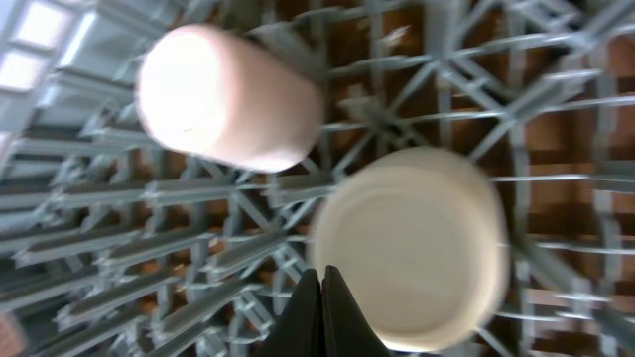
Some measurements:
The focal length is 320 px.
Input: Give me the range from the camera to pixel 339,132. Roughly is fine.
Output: ~214 mm.
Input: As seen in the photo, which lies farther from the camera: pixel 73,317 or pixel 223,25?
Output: Pixel 223,25.
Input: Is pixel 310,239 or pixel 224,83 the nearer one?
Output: Pixel 224,83.
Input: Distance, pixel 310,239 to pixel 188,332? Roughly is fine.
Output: ~124 mm.
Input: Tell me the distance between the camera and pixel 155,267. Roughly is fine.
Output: ~279 mm.
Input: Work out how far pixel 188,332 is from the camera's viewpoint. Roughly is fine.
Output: ~247 mm.
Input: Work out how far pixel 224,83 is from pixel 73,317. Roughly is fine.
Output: ~180 mm.
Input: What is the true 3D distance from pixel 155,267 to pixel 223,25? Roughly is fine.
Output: ~208 mm.
